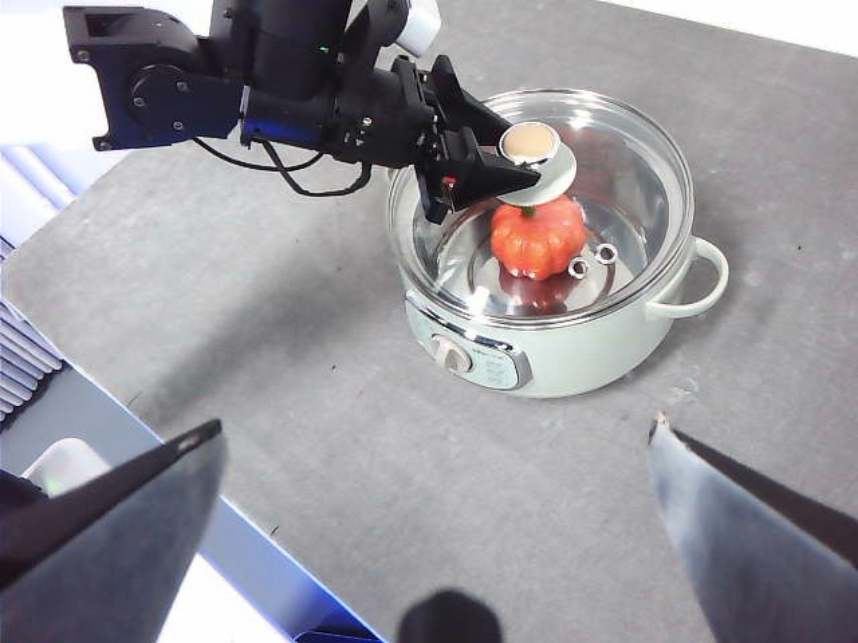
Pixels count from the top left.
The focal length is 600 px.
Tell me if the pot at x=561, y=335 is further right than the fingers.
Yes

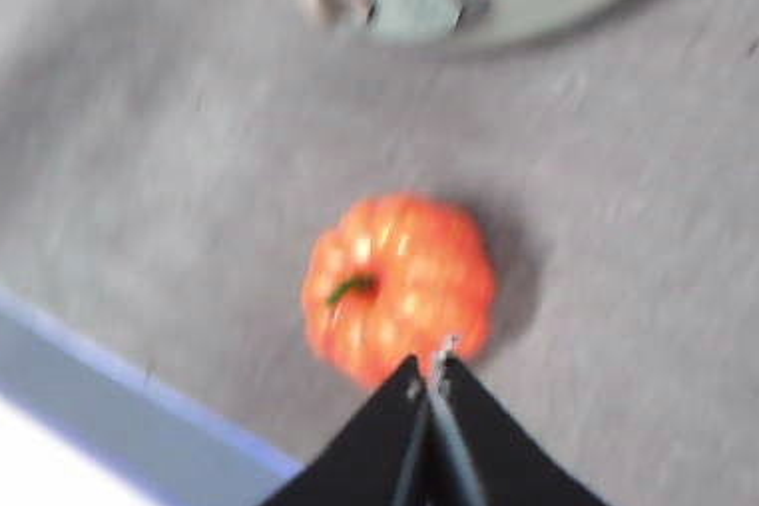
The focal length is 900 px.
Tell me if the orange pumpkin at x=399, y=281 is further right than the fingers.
No

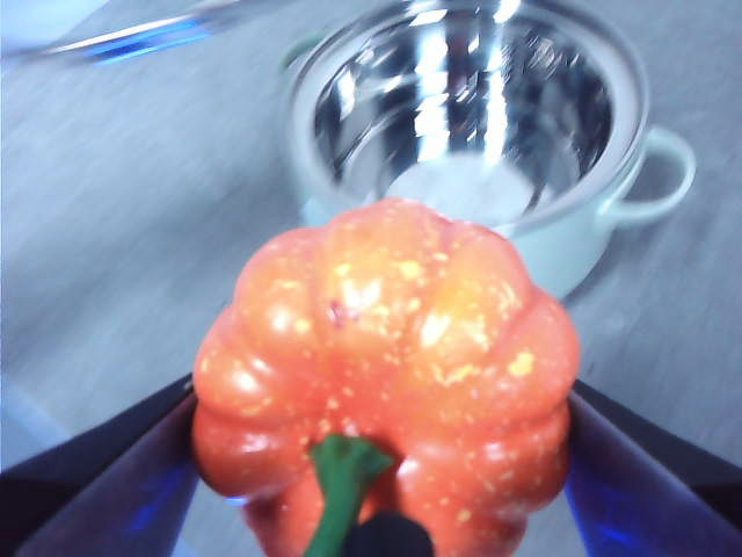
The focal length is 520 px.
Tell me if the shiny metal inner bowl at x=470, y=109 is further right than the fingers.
Yes

